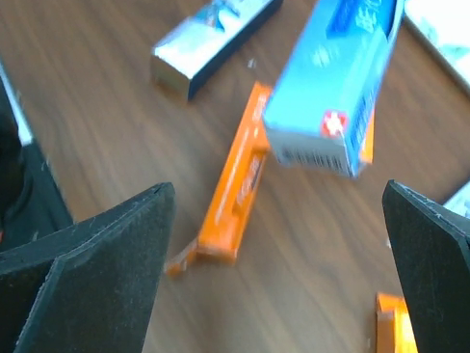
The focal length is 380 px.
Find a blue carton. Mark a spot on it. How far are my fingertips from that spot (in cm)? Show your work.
Where the fingertips would meet: pixel (277, 191), depth ≈ 14.9 cm
Blue carton: pixel (326, 92), depth ≈ 16.0 cm
Ahead = object depth - fingertip depth = 16.0 - 14.9 = 1.1 cm
Right of the fingertips ≈ 2.0 cm
Down from the fingertips ≈ -4.1 cm
Distance = sqrt(ahead^2 + right^2 + down^2) = sqrt(1.1^2 + 2.0^2 + (-4.1)^2) = 4.7 cm
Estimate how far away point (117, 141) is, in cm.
33.8
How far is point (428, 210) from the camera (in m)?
0.11
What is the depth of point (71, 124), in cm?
33.5
